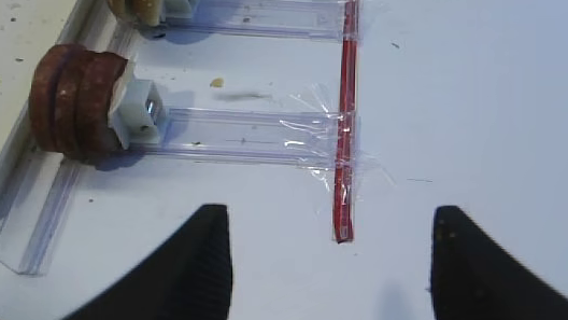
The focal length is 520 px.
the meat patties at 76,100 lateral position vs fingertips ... left 14 cm
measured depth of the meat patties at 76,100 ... 28 cm
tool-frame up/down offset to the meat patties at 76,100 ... down 4 cm
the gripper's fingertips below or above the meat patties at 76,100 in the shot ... below
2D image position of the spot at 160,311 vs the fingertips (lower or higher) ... lower
